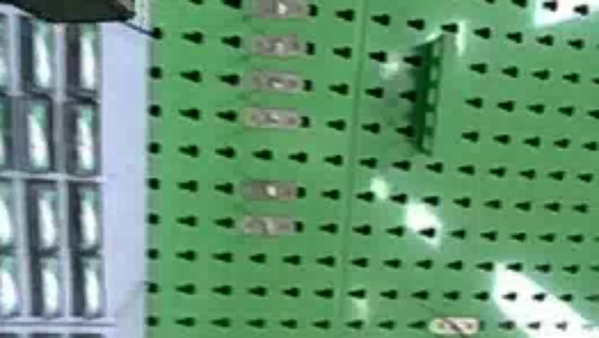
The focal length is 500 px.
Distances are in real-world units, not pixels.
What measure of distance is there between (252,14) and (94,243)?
1.147 ft

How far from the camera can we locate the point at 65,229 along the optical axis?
55.6 centimetres

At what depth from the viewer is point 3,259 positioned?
560mm

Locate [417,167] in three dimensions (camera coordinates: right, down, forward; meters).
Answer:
(0.174, -0.002, 0.713)

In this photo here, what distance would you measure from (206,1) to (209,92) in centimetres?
11.8

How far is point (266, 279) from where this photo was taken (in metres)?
0.727

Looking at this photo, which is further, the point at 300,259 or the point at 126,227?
the point at 300,259

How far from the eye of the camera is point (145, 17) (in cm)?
66.6

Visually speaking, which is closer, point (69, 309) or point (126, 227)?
point (69, 309)

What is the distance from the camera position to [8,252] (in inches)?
22.01

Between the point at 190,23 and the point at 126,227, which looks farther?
the point at 190,23

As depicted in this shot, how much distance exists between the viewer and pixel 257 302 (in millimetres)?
730

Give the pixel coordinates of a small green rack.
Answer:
(428, 94)

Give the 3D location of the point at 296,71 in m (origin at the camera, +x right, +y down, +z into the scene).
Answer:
(-0.002, -0.133, 0.695)

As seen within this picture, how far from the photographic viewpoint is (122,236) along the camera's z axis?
2.020 ft

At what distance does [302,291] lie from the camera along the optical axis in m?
0.729

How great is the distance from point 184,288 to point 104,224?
0.701 feet

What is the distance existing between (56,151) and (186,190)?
195 millimetres
